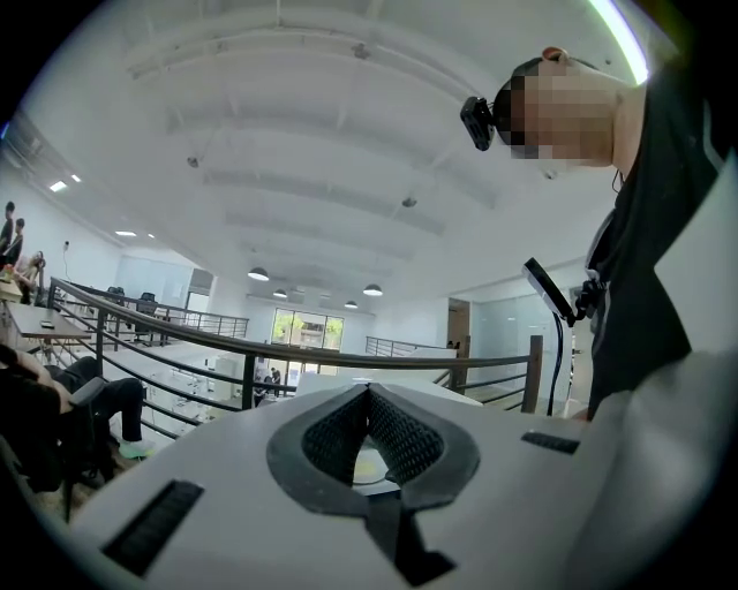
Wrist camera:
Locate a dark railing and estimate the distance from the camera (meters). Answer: <288, 352>, 1.17 meters
